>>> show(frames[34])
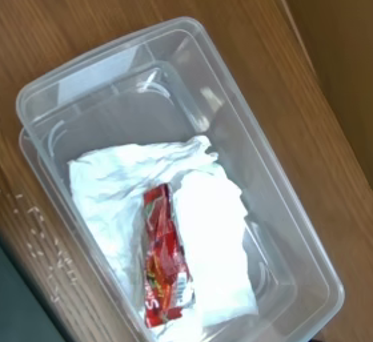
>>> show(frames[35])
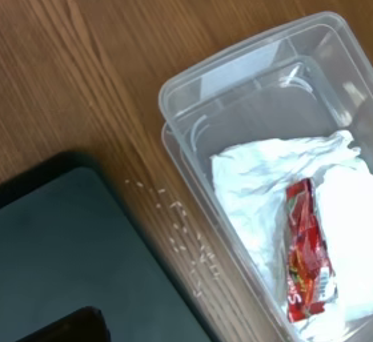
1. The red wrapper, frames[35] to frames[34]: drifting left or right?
left
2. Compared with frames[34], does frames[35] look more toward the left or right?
left
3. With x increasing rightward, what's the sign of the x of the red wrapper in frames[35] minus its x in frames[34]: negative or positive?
positive
